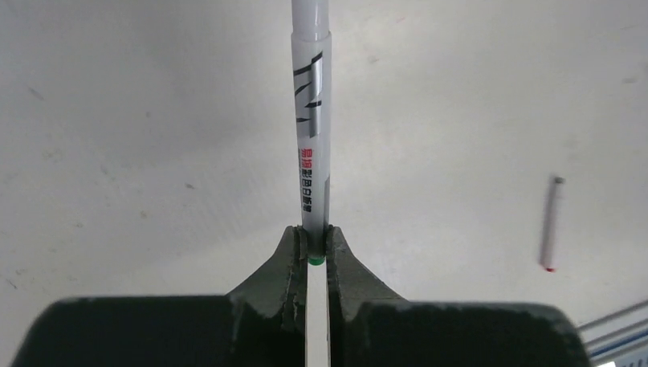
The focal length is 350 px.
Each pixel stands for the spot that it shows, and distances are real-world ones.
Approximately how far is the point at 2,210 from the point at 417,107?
10.01 inches

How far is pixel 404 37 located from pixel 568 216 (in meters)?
0.20

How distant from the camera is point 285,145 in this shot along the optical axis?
21.3 centimetres

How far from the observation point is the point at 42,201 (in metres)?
0.20

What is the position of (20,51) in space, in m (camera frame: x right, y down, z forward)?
(-0.150, -0.065, 0.170)

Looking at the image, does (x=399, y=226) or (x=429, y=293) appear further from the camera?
(x=429, y=293)

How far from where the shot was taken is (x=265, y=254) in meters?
0.24

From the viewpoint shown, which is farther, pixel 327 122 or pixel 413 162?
pixel 413 162

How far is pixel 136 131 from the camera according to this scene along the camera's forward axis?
0.20 meters

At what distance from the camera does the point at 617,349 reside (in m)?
0.37

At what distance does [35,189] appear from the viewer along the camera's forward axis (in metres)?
0.20

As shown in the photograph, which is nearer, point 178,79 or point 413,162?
point 178,79

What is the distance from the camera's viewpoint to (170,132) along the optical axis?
0.649ft

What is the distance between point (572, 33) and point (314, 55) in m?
0.22

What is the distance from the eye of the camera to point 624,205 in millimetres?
283

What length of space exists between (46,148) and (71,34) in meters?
0.06

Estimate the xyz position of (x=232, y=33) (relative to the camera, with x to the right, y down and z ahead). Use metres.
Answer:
(-0.048, -0.079, 0.183)

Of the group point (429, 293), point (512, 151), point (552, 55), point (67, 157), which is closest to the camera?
point (67, 157)

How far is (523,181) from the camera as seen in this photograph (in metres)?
0.26

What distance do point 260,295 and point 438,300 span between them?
250mm

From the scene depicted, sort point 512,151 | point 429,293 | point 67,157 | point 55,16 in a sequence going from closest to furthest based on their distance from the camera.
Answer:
point 55,16 < point 67,157 < point 512,151 < point 429,293

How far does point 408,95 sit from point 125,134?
16.6cm

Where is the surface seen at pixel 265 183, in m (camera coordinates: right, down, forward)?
(-0.037, 0.000, 0.220)
